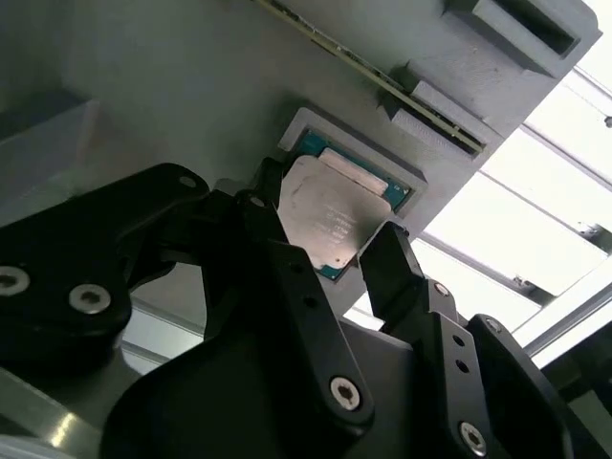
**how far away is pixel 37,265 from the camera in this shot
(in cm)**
About 6.4 cm from the camera.

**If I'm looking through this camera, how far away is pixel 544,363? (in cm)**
It's roughly 21.7 cm from the lens.

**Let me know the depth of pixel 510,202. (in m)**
Approximately 0.167 m.

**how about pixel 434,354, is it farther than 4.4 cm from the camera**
Yes.

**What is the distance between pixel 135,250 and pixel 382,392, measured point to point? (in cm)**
approx 6.2 cm

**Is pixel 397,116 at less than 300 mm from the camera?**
Yes.

